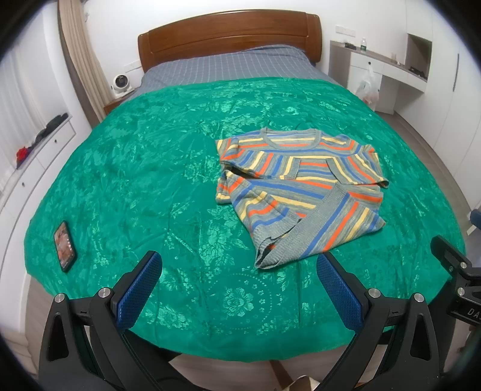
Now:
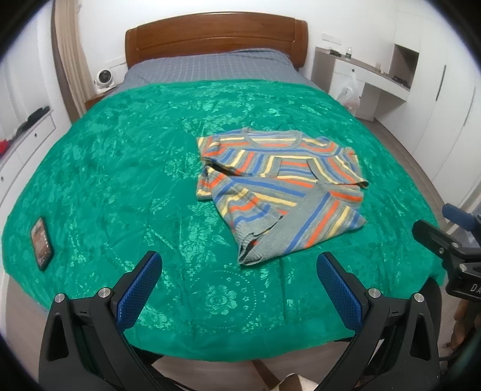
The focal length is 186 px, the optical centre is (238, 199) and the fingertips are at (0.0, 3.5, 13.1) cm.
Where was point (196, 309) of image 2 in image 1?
[213, 311]
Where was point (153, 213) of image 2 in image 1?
[174, 217]
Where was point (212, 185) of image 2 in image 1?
[231, 189]
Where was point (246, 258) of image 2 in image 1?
[263, 262]
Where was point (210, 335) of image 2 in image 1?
[226, 335]
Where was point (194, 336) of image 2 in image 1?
[211, 336]
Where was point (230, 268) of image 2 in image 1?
[248, 271]
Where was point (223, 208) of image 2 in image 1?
[242, 212]
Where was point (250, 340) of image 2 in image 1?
[265, 342]
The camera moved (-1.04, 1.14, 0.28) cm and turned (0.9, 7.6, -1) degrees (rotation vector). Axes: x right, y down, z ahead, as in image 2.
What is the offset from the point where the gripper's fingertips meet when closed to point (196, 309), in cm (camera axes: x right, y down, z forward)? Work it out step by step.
In image 1: (213, 311)
Lens distortion: too large to triangulate
Depth ≈ 22.0 cm
Right of the camera ≈ -5.8 cm
Down from the camera ≈ 15.3 cm
Offset = (right, down, depth) - fingertips = (-5.8, 15.3, 22.0) - (0.0, 3.5, 13.1) = (-5.8, 11.8, 8.9) cm
If I closed now, would that point be between the fingertips? no
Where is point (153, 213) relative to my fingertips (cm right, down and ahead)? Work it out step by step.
In image 1: (174, 217)
Lens distortion: small
Corrected for the turn = (174, 217) rotated by (-0.9, -7.6, 1) degrees = (144, 220)
Parallax in x = 144 - 153 = -9 px, too small to triangulate
Depth ≈ 31.1 cm
Right of the camera ≈ -15.3 cm
Down from the camera ≈ 2.5 cm
Offset = (right, down, depth) - fingertips = (-15.3, 2.5, 31.1) - (0.0, 3.5, 13.1) = (-15.3, -1.0, 18.0) cm
If I closed now, would that point be between the fingertips? no
